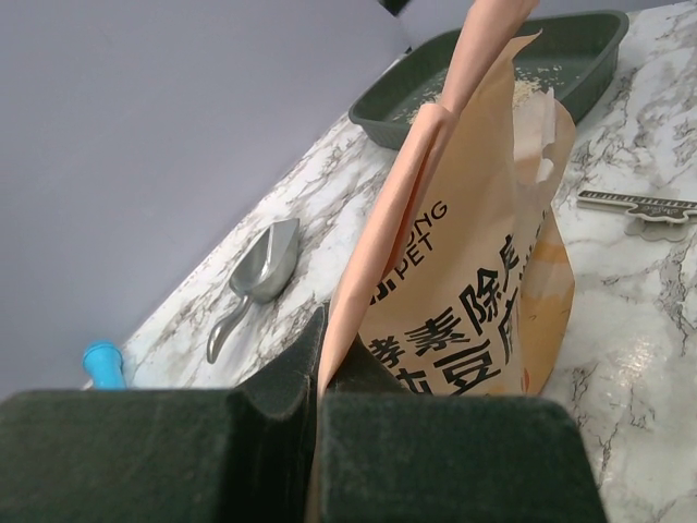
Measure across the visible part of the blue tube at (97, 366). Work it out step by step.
True span ≈ 4.9 cm
Endpoints: (84, 368), (121, 364)
Apparent span = sqrt((121 - 84)^2 + (368 - 364)^2) = 37 px
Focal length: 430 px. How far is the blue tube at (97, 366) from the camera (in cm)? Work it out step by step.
Distance from the camera = focal length * true span / apparent span = 430 * 4.9 / 37 = 56.9 cm
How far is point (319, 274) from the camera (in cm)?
54.9
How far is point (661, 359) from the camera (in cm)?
29.9
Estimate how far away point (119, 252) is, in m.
0.64
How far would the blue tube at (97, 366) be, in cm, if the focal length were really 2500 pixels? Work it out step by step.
Distance from the camera = focal length * true span / apparent span = 2500 * 4.9 / 37 = 331.1 cm
